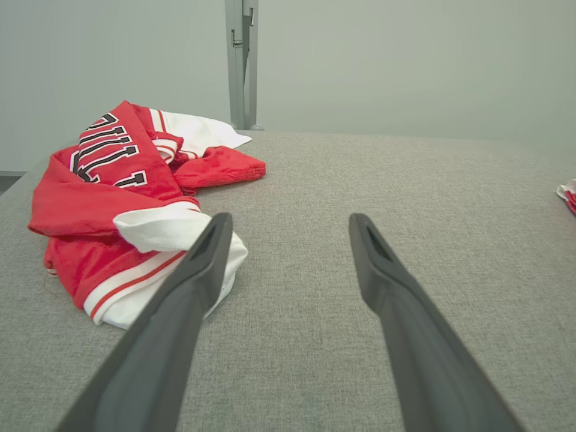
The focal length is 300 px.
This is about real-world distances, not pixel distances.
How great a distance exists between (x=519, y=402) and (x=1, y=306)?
0.327m

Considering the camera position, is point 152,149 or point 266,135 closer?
point 152,149

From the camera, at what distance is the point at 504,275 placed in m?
0.223

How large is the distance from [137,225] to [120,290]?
0.059 metres

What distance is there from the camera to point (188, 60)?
0.597m

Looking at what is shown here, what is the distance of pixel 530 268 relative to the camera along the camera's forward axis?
23.0cm

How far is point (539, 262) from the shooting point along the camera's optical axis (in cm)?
23.6

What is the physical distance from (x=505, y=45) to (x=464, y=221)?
2.014 feet

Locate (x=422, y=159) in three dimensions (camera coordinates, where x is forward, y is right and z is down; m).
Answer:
(0.362, 0.165, -0.069)

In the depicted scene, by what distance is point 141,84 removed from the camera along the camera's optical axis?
616mm

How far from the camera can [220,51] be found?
1.952 ft

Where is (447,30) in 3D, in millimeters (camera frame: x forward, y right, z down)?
(603, 337, -392)

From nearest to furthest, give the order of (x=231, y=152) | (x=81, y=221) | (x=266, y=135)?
(x=81, y=221) < (x=231, y=152) < (x=266, y=135)

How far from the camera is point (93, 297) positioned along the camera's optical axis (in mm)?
174

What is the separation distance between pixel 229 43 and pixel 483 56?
561mm

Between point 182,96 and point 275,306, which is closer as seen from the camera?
point 275,306

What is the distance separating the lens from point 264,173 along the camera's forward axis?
0.963 ft

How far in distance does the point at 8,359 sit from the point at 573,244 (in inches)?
16.89

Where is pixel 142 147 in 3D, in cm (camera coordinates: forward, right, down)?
(25.8, -13.1, -6.2)

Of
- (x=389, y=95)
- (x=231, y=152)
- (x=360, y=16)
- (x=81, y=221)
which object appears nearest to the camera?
(x=81, y=221)

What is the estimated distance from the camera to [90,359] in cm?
16.3

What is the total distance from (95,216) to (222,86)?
53.0 centimetres

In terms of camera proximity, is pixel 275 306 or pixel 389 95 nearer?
pixel 275 306
